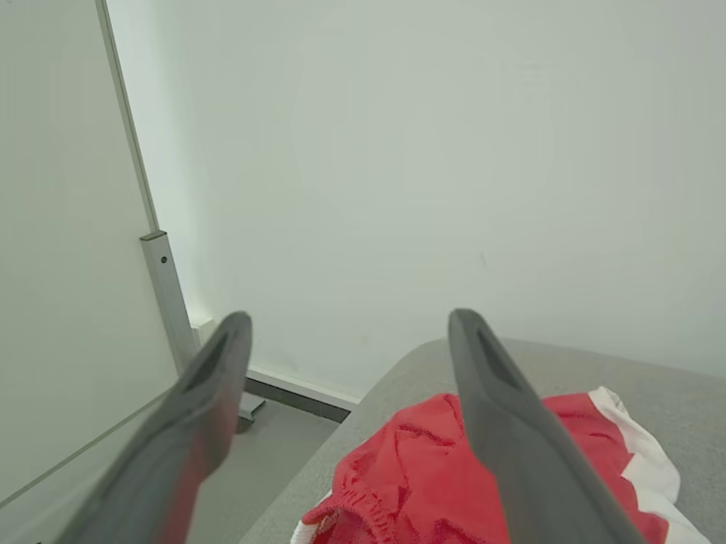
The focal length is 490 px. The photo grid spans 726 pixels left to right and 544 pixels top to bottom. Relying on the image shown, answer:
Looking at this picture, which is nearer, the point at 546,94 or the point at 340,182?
the point at 546,94

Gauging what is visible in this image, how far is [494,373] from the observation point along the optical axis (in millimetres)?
91

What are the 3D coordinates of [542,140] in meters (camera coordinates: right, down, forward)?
(0.208, -0.151, 0.576)

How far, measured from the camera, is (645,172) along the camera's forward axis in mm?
536

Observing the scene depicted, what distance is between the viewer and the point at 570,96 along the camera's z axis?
548 mm

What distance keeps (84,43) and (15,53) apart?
10.9 centimetres

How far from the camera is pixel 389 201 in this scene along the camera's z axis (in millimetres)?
692

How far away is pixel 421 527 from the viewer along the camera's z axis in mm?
255

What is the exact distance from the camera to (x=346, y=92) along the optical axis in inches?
26.55

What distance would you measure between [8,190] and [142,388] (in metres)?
0.417

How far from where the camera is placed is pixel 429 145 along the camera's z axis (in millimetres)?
641

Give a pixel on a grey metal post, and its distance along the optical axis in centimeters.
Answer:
(162,292), 89.6 centimeters

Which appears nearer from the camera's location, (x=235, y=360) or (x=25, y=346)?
(x=235, y=360)

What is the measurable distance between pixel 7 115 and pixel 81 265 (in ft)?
0.776

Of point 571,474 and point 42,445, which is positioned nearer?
point 571,474

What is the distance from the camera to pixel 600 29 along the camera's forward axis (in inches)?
20.44

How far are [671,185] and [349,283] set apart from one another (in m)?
0.438

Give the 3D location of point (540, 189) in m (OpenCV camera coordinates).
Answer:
(0.212, -0.098, 0.592)
